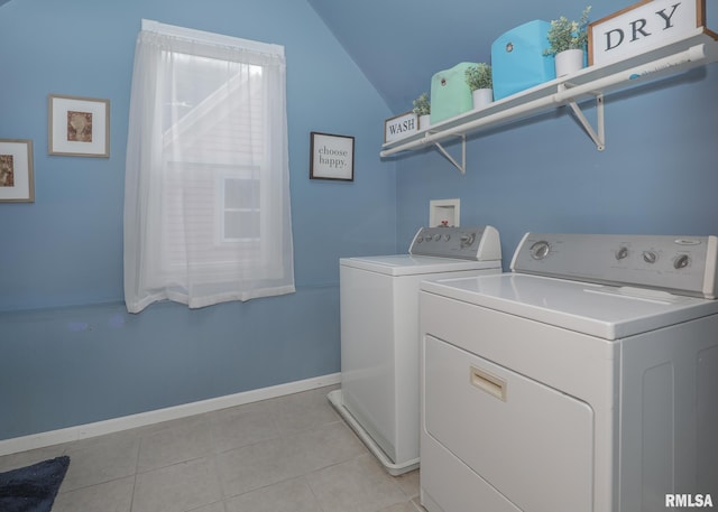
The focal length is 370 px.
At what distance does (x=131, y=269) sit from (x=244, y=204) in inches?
27.6

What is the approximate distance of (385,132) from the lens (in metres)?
2.72

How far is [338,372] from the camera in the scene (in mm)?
2662

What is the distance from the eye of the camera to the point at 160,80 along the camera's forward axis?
202 centimetres

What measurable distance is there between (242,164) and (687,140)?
2.07m

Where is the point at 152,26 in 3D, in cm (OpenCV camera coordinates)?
(-113, -126, 203)

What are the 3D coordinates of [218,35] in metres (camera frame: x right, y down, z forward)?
(-0.83, -1.30, 2.20)

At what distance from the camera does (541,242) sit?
1548 mm

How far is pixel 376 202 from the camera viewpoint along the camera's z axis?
281 centimetres

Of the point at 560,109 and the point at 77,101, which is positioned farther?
the point at 77,101

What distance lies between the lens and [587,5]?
4.72 feet

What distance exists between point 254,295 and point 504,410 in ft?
5.45

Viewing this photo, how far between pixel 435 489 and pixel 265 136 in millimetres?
2053

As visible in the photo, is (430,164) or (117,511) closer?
(117,511)

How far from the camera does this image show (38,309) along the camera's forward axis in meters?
1.90

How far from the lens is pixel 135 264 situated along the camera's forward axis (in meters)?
2.01

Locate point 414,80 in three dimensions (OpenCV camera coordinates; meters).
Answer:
(0.36, -1.14, 2.41)

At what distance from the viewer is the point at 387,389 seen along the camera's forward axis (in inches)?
67.1

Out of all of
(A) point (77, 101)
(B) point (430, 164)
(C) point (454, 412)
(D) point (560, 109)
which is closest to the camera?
(C) point (454, 412)

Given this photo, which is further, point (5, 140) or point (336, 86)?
point (336, 86)

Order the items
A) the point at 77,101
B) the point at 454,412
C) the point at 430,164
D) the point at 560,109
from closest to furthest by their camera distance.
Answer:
the point at 454,412 → the point at 560,109 → the point at 77,101 → the point at 430,164

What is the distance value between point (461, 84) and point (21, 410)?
8.96ft

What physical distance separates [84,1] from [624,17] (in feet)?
8.11
